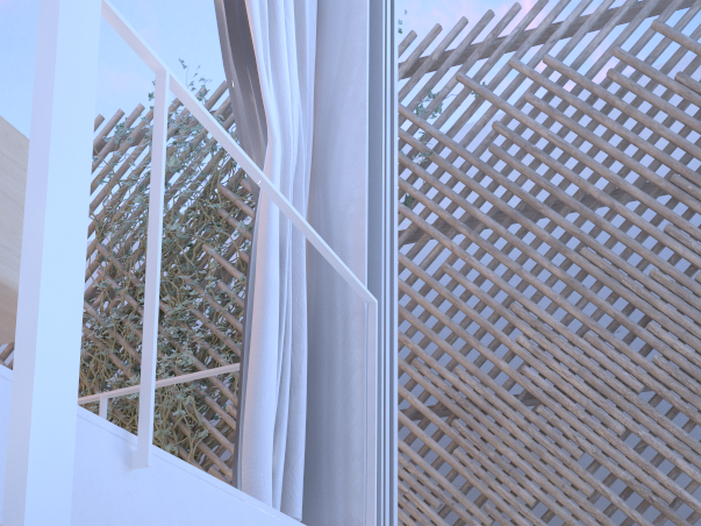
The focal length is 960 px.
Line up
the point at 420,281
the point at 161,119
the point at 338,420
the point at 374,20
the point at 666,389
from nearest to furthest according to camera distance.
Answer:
the point at 161,119 → the point at 338,420 → the point at 374,20 → the point at 666,389 → the point at 420,281

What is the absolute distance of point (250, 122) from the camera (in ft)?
7.46

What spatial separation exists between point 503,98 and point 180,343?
166 cm

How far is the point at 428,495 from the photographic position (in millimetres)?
3581

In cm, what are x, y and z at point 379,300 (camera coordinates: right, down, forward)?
(6, 7, 202)

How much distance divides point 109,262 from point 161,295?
14.0 inches

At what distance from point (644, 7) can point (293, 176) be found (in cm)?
274

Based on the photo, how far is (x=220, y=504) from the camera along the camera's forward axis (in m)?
1.30

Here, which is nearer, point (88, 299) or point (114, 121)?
point (88, 299)

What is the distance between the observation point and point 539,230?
3.96 meters

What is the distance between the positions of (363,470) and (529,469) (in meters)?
1.88

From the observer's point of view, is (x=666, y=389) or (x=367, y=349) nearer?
(x=367, y=349)

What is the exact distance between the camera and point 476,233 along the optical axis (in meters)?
4.06

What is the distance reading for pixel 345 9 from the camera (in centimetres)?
229

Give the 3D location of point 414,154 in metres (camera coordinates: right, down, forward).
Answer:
(0.26, -0.41, 4.42)

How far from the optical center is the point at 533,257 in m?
3.92

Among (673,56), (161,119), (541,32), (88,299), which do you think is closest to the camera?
(161,119)

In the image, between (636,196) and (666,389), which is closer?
(666,389)

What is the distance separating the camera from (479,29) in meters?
4.60

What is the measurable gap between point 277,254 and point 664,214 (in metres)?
2.35

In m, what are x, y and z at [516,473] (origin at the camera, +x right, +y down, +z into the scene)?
(0.61, 0.73, 3.51)

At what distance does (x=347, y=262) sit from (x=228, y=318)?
235 cm

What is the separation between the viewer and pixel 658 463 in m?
3.42
